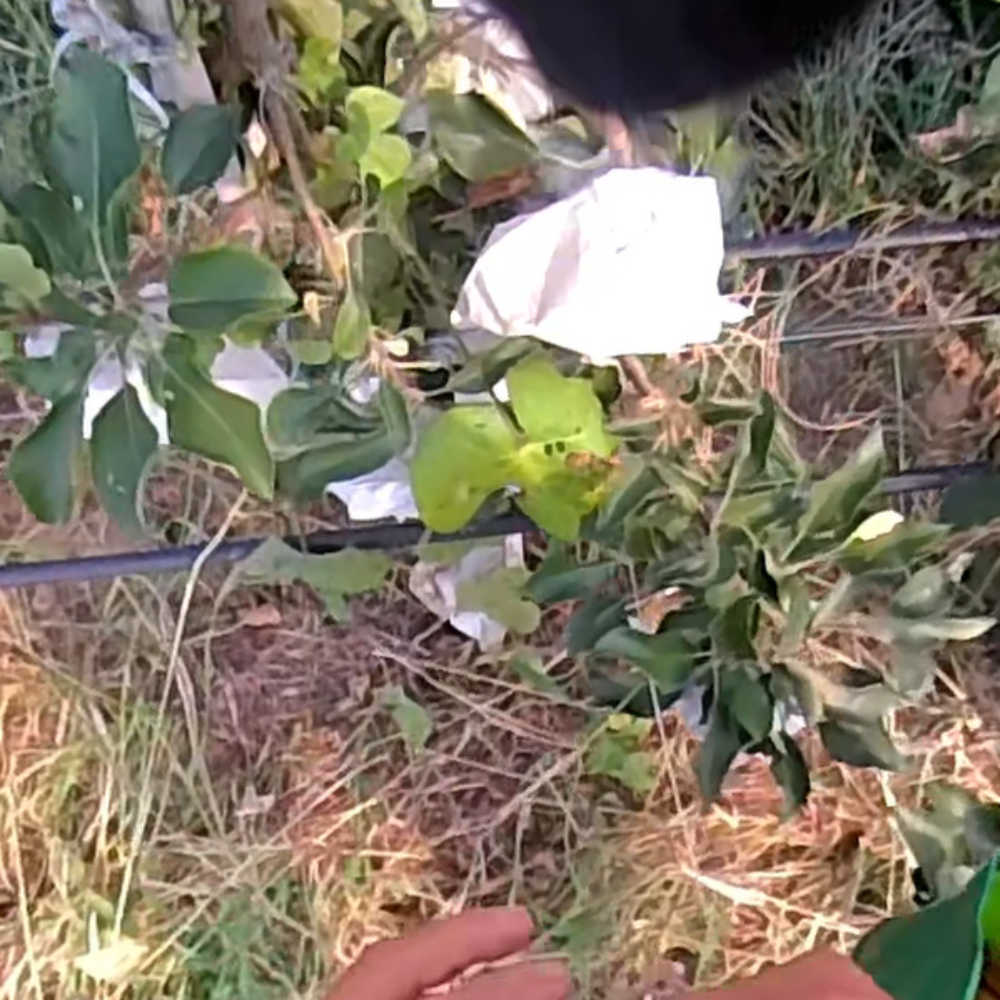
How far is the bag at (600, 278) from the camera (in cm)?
50.8
